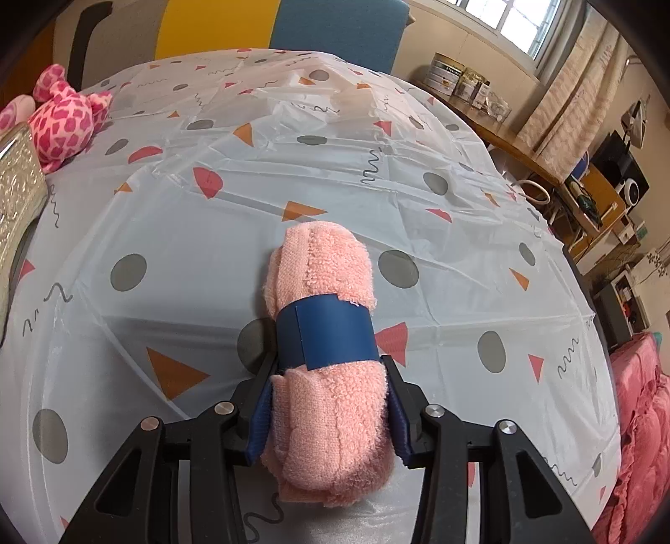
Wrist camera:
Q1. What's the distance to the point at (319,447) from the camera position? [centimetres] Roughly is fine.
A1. 7 centimetres

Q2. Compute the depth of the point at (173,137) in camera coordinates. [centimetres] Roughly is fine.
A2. 20 centimetres

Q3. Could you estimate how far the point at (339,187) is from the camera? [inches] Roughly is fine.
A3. 8 inches

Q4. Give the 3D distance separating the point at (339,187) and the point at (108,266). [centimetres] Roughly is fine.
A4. 19 centimetres

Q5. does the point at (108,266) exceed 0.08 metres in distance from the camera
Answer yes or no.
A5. yes

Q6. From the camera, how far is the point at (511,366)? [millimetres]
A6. 154 millimetres

